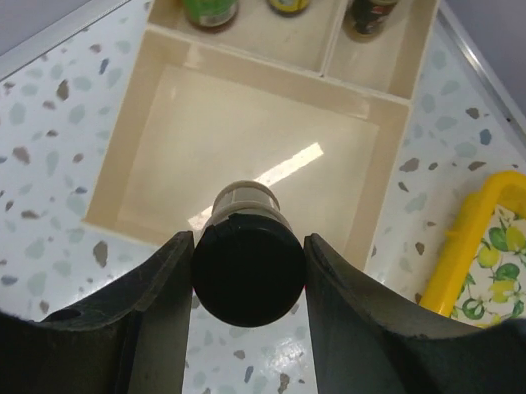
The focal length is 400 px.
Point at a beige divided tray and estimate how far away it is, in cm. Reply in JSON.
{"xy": [288, 105], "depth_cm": 38.0}
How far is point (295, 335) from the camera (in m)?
0.372
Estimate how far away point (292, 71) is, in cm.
31.1
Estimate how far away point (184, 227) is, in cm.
37.4
